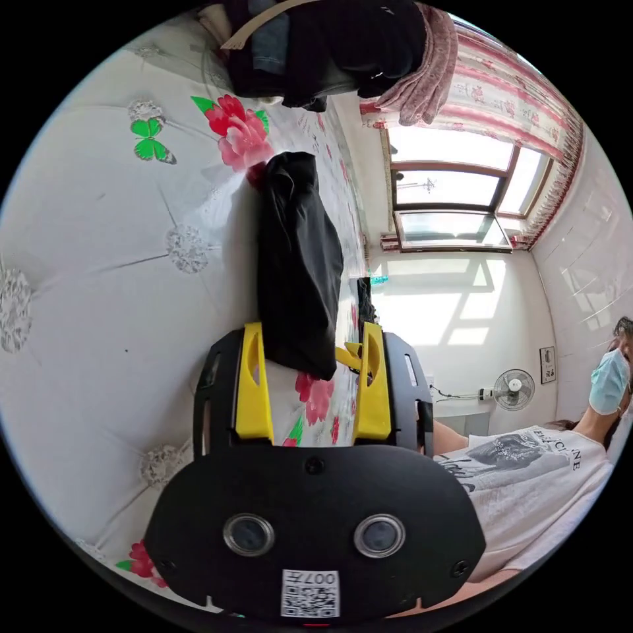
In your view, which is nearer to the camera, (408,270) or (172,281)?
(172,281)

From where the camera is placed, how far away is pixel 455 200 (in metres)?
1.900

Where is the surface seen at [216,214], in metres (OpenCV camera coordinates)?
(-0.096, -0.101, 0.141)

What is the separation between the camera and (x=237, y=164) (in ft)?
0.521

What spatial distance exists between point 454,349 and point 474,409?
856mm

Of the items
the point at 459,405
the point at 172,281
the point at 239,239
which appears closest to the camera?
the point at 172,281

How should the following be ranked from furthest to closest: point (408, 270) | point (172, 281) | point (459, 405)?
point (408, 270)
point (459, 405)
point (172, 281)

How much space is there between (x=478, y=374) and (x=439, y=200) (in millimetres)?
2454

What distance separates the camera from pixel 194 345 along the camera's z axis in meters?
0.121

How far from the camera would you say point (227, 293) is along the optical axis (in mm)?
157

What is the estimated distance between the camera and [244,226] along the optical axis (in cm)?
18.0

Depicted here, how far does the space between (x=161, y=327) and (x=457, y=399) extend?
271.0 cm

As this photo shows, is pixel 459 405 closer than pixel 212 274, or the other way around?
pixel 212 274

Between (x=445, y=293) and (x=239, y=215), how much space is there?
2.729 meters

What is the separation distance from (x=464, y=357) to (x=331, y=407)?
236.6 cm

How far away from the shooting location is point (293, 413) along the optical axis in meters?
0.260

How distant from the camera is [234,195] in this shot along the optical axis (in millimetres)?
161

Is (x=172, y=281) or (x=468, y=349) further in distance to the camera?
(x=468, y=349)

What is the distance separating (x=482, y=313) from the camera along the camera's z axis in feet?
6.370

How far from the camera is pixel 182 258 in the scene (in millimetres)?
111

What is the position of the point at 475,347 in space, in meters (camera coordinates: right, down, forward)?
(2.055, 0.316, 1.891)

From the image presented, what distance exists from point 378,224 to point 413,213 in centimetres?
56.0

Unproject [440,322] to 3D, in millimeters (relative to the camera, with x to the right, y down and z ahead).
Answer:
(1595, -4, 2129)
